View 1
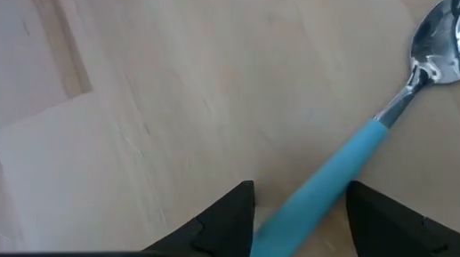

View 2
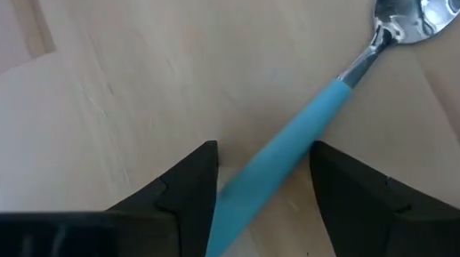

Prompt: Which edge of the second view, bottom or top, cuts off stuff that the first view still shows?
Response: top

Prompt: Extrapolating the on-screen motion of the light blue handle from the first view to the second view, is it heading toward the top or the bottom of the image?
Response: the top

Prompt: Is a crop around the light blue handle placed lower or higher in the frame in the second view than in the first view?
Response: higher

